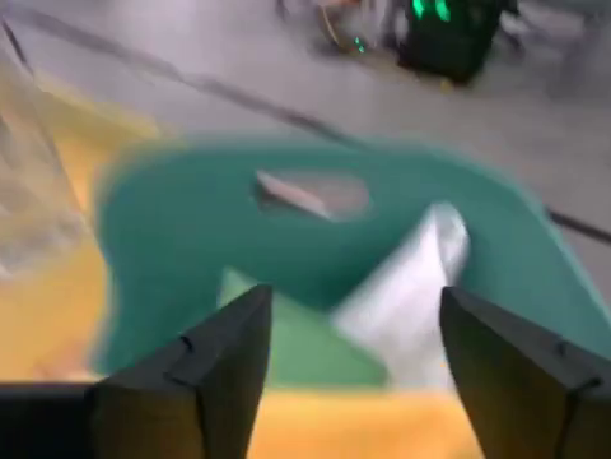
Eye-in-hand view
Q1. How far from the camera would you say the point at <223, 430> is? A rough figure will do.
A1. 7 cm.

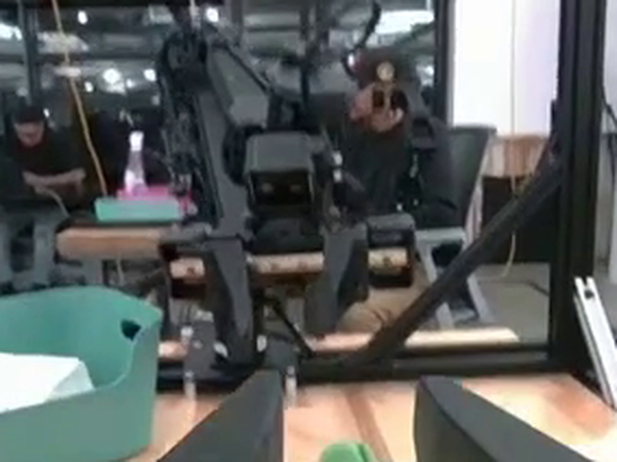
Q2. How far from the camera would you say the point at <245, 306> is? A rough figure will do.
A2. 49 cm.

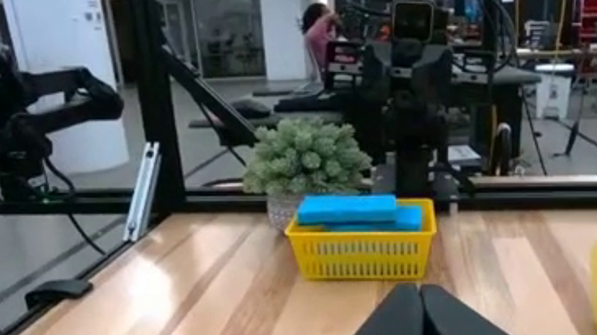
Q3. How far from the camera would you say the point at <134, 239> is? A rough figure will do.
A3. 72 cm.

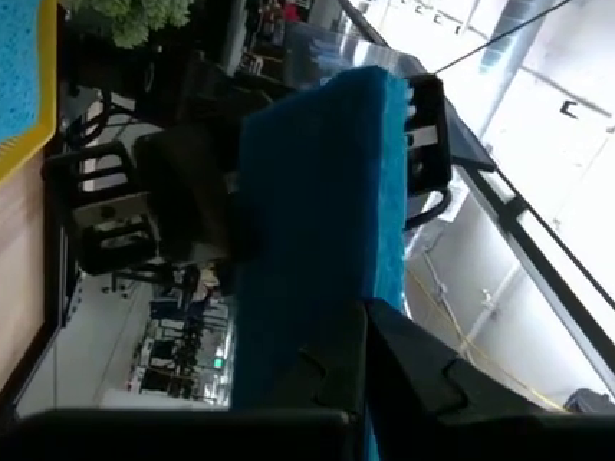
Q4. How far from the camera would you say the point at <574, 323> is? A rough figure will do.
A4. 166 cm.

